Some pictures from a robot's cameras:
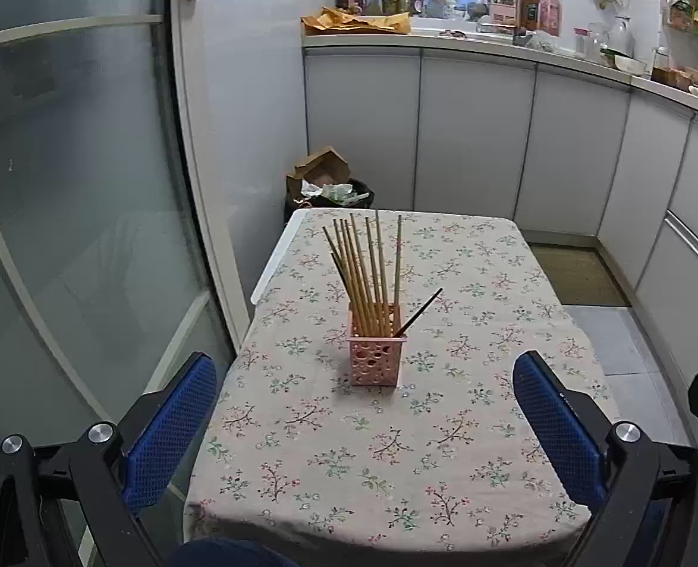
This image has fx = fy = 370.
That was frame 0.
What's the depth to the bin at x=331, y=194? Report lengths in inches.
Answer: 40.9 inches
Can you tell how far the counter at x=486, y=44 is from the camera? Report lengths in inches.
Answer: 36.8 inches
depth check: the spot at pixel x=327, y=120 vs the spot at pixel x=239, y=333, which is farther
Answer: the spot at pixel x=327, y=120
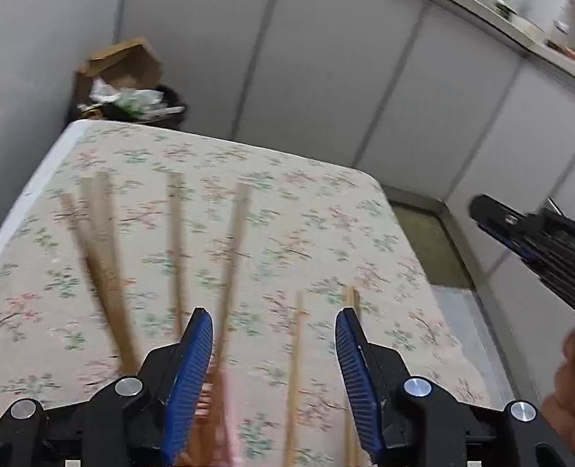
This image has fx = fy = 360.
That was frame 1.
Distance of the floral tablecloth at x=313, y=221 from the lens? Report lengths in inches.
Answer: 21.6 inches
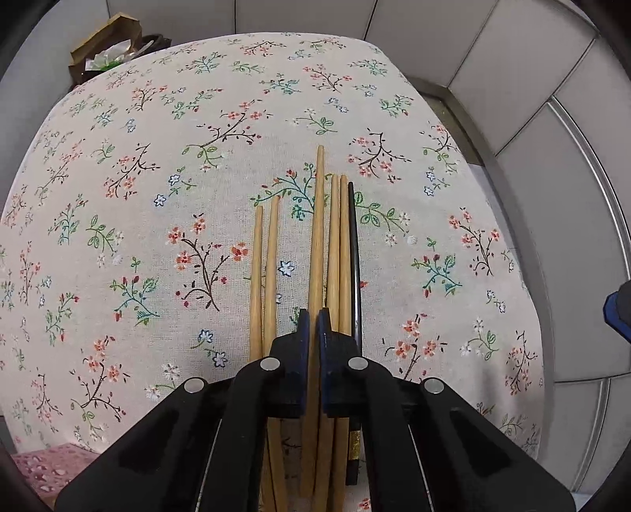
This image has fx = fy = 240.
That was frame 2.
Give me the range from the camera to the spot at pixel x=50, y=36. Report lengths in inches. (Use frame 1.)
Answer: 19.2 inches
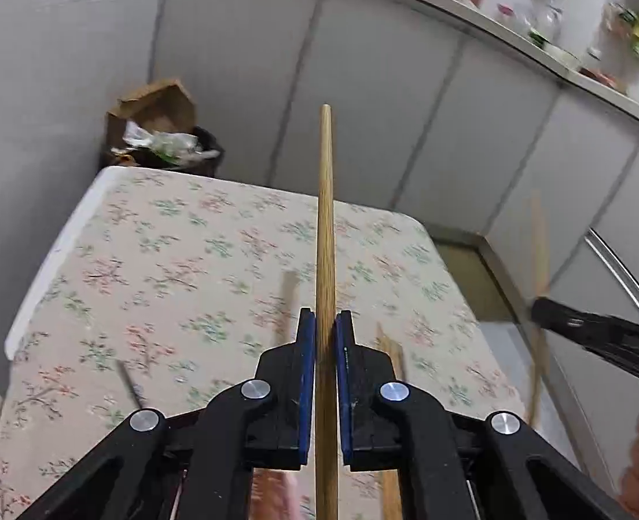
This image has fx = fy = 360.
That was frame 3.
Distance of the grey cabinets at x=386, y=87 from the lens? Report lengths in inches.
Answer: 34.3 inches
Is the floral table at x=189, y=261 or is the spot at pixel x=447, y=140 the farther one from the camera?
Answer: the spot at pixel x=447, y=140
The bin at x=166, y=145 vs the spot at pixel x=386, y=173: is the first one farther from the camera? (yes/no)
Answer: no
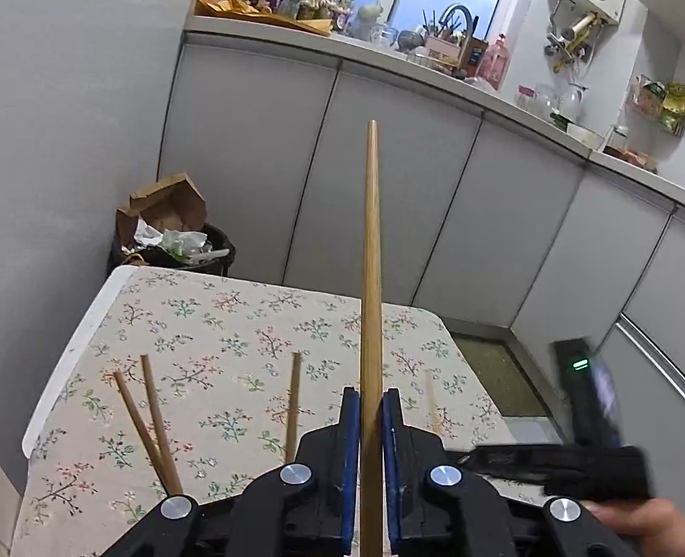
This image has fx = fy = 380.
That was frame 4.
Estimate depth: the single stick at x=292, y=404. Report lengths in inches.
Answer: 16.4 inches
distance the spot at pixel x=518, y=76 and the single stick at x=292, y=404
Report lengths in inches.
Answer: 62.9 inches
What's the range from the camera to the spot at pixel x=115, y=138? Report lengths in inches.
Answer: 23.9 inches
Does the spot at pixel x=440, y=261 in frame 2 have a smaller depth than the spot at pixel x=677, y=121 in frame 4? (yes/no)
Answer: yes
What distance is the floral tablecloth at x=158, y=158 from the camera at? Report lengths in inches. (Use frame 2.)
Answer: 5.9 inches
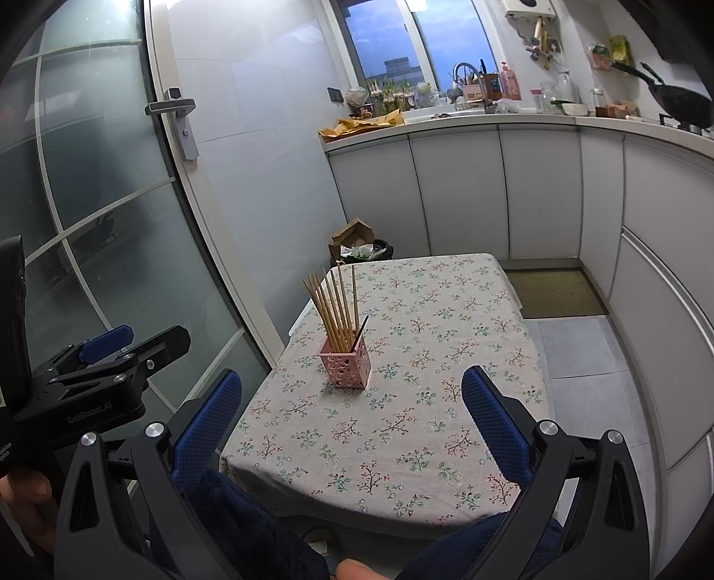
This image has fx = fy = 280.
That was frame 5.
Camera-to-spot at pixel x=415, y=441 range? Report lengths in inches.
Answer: 15.7 inches
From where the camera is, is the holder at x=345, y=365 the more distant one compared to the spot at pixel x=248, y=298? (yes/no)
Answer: no
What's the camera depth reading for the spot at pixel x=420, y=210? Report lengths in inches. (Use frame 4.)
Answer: 40.9 inches
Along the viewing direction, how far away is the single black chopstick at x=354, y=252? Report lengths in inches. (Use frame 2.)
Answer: 5.8 inches
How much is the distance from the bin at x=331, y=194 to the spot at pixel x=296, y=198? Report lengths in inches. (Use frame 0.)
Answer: 5.7 inches
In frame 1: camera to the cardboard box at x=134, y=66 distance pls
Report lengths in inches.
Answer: 29.9 inches
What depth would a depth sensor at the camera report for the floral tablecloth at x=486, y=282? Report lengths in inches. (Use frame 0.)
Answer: 27.9 inches
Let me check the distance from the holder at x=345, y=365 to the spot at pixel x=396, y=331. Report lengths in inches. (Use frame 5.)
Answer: 7.8 inches
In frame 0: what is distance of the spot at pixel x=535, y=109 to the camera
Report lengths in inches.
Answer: 41.2 inches
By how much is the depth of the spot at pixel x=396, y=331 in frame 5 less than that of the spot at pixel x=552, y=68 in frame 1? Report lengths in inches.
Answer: 5.0 inches
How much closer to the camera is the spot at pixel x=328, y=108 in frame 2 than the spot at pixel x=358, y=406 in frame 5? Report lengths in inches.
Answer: 12.1 inches
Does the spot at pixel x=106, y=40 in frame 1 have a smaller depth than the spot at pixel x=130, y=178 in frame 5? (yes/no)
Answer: no
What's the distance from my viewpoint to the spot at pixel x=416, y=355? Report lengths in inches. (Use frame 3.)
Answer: 16.6 inches
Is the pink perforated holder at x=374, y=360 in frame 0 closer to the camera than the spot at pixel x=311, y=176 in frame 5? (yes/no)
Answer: yes
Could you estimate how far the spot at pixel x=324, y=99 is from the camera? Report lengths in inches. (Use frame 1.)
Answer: 39.4 inches
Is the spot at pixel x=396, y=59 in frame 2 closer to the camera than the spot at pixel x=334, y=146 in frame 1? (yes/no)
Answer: yes
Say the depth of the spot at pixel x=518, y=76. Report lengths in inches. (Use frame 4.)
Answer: 53.3 inches
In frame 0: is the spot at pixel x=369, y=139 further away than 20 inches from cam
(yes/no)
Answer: yes
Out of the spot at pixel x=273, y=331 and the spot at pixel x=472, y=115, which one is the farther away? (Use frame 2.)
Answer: the spot at pixel x=472, y=115
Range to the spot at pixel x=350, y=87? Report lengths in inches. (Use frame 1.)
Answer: 38.5 inches
